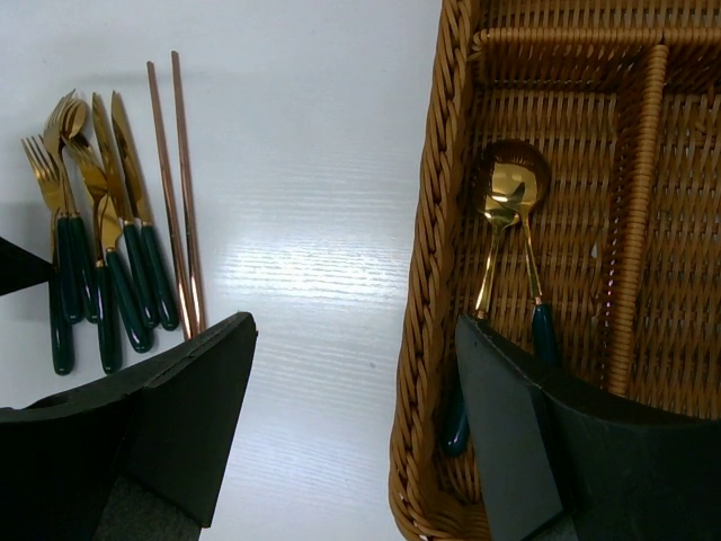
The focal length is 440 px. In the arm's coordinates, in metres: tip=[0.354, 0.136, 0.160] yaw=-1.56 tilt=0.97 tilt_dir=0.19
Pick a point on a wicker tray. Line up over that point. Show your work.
Wicker tray: at (620, 106)
Going straight down, the gripper lands at: (400, 315)
Offset right in the picture ≈ 0.120 m
Offset up in the picture ≈ 0.120 m
Picture right, in the arm's axes = (cos(yaw), sin(yaw)) = (cos(-1.56), sin(-1.56)) = (0.011, -1.000)
Picture up, in the arm's axes = (-sin(yaw), cos(yaw)) = (1.000, 0.011)
Move = offset right · picture right + offset up · picture up = 0.120 · (0.011, -1.000) + 0.120 · (1.000, 0.011) = (0.121, -0.119) m
Target = tip + move = (0.354, 0.136) + (0.121, -0.119) = (0.475, 0.017) m
Distance to move = √(0.121² + (-0.119)²) = 0.170 m
Lined up already (within 0.02 m)? 0.170 ≥ 0.02, so no
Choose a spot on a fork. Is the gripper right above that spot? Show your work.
Fork: at (43, 163)
Going straight down, the gripper lands at: (400, 315)
Offset right in the picture ≈ -0.304 m
Offset up in the picture ≈ 0.119 m
Picture right, in the arm's axes = (cos(yaw), sin(yaw)) = (cos(-1.56), sin(-1.56)) = (0.011, -1.000)
Picture up, in the arm's axes = (-sin(yaw), cos(yaw)) = (1.000, 0.011)
Move = offset right · picture right + offset up · picture up = -0.304 · (0.011, -1.000) + 0.119 · (1.000, 0.011) = (0.116, 0.305) m
Target = tip + move = (0.354, 0.136) + (0.116, 0.305) = (0.470, 0.441) m
Distance to move = √(0.116² + 0.305²) = 0.326 m
Lined up (within 0.02 m)? 0.326 ≥ 0.02, so no
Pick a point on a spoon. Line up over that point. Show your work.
Spoon: at (519, 166)
Going straight down, the gripper lands at: (400, 315)
Offset right in the picture ≈ 0.064 m
Offset up in the picture ≈ 0.088 m
Picture right, in the arm's axes = (cos(yaw), sin(yaw)) = (cos(-1.56), sin(-1.56)) = (0.011, -1.000)
Picture up, in the arm's axes = (-sin(yaw), cos(yaw)) = (1.000, 0.011)
Move = offset right · picture right + offset up · picture up = 0.064 · (0.011, -1.000) + 0.088 · (1.000, 0.011) = (0.089, -0.063) m
Target = tip + move = (0.354, 0.136) + (0.089, -0.063) = (0.443, 0.073) m
Distance to move = √(0.089² + (-0.063)²) = 0.109 m
Lined up already (within 0.02 m)? 0.109 ≥ 0.02, so no
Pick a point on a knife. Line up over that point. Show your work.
Knife: at (121, 126)
Going straight down, the gripper lands at: (400, 315)
Offset right in the picture ≈ -0.232 m
Offset up in the picture ≈ 0.145 m
Picture right, in the arm's axes = (cos(yaw), sin(yaw)) = (cos(-1.56), sin(-1.56)) = (0.011, -1.000)
Picture up, in the arm's axes = (-sin(yaw), cos(yaw)) = (1.000, 0.011)
Move = offset right · picture right + offset up · picture up = -0.232 · (0.011, -1.000) + 0.145 · (1.000, 0.011) = (0.142, 0.234) m
Target = tip + move = (0.354, 0.136) + (0.142, 0.234) = (0.496, 0.370) m
Distance to move = √(0.142² + 0.234²) = 0.274 m
Lined up already (within 0.02 m)? 0.274 ≥ 0.02, so no
